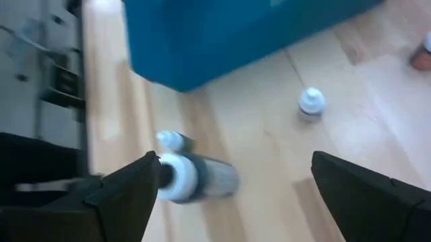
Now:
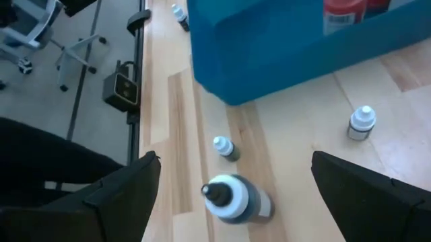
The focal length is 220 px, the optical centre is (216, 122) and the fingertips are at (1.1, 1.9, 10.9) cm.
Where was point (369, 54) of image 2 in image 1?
[320, 25]
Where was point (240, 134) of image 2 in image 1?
[193, 124]
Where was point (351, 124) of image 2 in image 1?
[301, 108]
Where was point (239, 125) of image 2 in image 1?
[191, 114]
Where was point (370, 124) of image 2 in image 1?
[318, 107]
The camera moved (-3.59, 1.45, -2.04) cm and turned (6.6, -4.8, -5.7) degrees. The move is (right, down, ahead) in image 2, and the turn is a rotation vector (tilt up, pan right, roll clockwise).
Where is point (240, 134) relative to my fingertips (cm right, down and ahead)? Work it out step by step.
Match in image 1: (193, 124)
Lens distortion: small
With the camera's turn undone = (193, 124) rotated by (-6.6, 4.8, 5.7) degrees = (210, 148)
Disparity in x = 210 - 240 = -30 px
Pixels from centre = 210 - 216 = -6 px
Depth = (focal length · move right - pixels from centre · move ahead) / disparity = (220 · (-3.59) - (-6) · (-2.04)) / (-30) = (-789.8 - 12.24) / (-30) = -802.04 / (-30) = 26.7 cm
Right of the camera = (x - centre x) · depth / focal length = (240 - 216) · 26.7 / 220 = 2.9 cm
Down from the camera = (y - centre y) · depth / focal length = (134 - 122) · 26.7 / 220 = 1.5 cm
Offset = (right, down, depth) - fingertips = (2.9, 1.5, 26.7) - (1.1, 1.9, 10.9) = (1.8, -0.4, 15.8) cm
Between the fingers? no
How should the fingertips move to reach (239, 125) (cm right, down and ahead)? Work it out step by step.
Match in image 1: (191, 114)
Lens distortion: small
With the camera's turn undone = (191, 114) rotated by (-6.6, 4.8, 5.7) degrees = (209, 138)
Disparity in x = 209 - 239 = -30 px
Pixels from centre = 209 - 216 = -7 px
Depth = (focal length · move right - pixels from centre · move ahead) / disparity = (220 · (-3.59) - (-7) · (-2.04)) / (-30) = (-789.8 - 14.28) / (-30) = -804.08 / (-30) = 26.8 cm
Right of the camera = (x - centre x) · depth / focal length = (239 - 216) · 26.8 / 220 = 2.8 cm
Down from the camera = (y - centre y) · depth / focal length = (125 - 122) · 26.8 / 220 = 0.4 cm
Offset = (right, down, depth) - fingertips = (2.8, 0.4, 26.8) - (1.1, 1.9, 10.9) = (1.7, -1.5, 15.9) cm
Between the fingers? no
